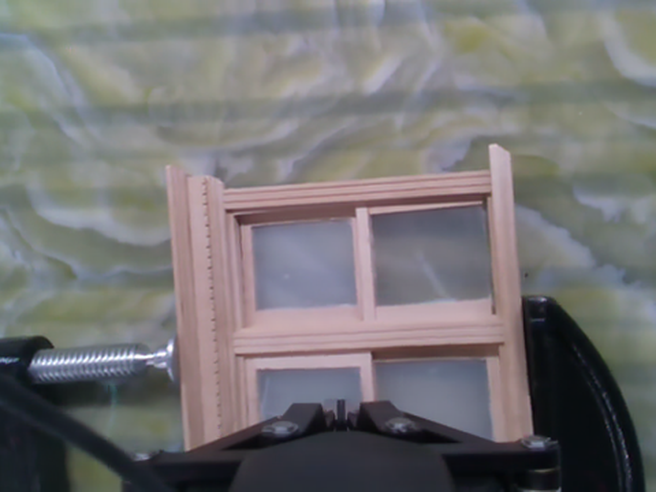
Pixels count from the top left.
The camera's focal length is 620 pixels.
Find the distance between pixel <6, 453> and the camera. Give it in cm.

29.0 centimetres

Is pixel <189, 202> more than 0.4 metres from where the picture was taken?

no

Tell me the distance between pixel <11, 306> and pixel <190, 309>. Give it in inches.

4.2 inches

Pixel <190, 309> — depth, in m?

0.271 metres

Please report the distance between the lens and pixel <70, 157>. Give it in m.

0.307 metres

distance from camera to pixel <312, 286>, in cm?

27.9 centimetres

